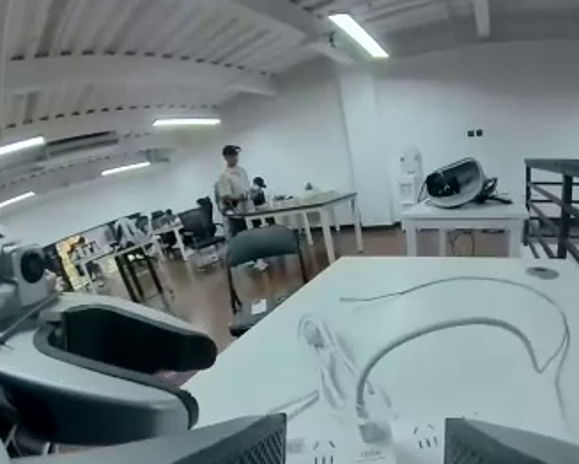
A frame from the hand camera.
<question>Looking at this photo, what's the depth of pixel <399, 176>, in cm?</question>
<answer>~365.5 centimeters</answer>
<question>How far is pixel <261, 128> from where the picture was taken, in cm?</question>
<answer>~500.1 centimeters</answer>
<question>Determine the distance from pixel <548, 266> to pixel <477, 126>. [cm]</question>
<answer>~337.1 centimeters</answer>
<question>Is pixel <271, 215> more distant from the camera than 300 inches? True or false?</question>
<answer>false</answer>
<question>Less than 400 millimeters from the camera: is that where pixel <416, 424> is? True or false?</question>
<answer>true</answer>
